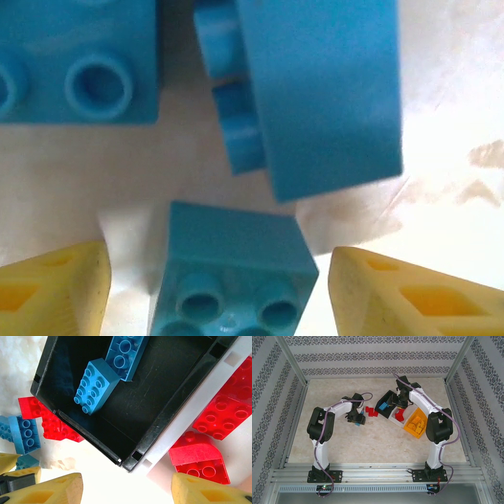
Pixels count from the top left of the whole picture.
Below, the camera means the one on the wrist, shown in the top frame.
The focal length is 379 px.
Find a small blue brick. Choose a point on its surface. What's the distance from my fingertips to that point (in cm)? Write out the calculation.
Where the fingertips would meet: at (220, 263), depth: about 9.4 cm
Small blue brick: at (230, 295), depth: about 7.6 cm
Forward = object depth - fingertip depth = 7.6 - 9.4 = -1.8 cm
Right of the fingertips: about 0.2 cm
Down from the fingertips: about 0.0 cm
Distance = sqrt(forward^2 + right^2 + down^2) = sqrt((-1.8)^2 + 0.2^2 + 0.0^2) = 1.8 cm
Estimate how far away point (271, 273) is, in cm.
7.5
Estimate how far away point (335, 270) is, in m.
0.090
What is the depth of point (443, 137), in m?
0.089
